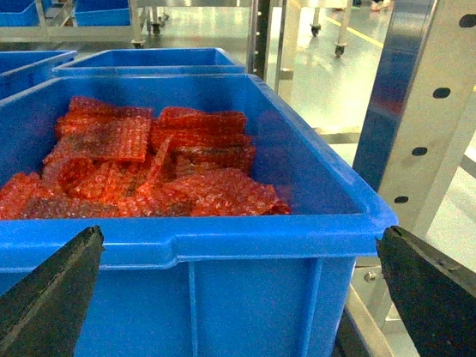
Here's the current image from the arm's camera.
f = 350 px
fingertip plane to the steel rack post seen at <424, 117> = 0.167 m
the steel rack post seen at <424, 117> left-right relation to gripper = right
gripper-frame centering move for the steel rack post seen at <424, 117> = right by 0.154 m, down by 0.033 m
